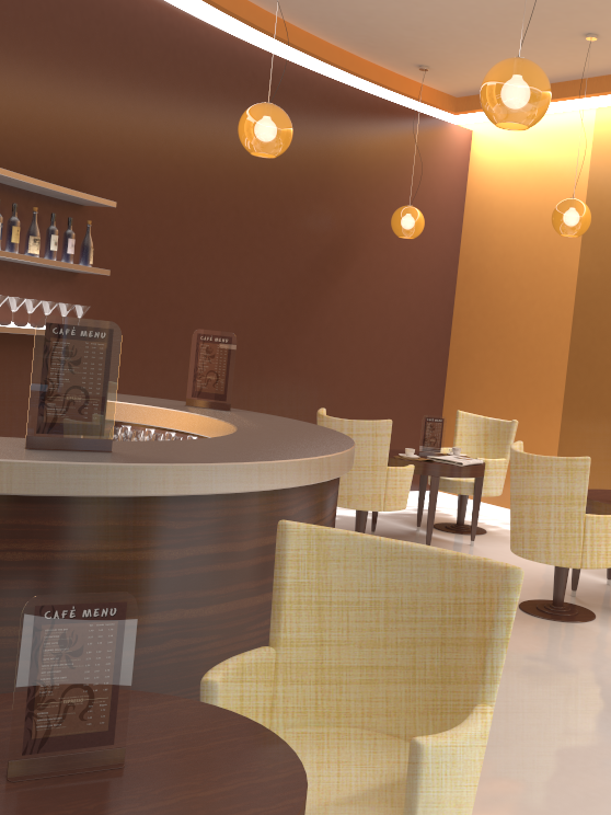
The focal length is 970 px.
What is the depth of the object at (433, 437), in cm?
784.3
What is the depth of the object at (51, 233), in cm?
600.4
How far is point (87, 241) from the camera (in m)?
6.278
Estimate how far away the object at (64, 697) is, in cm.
180.5
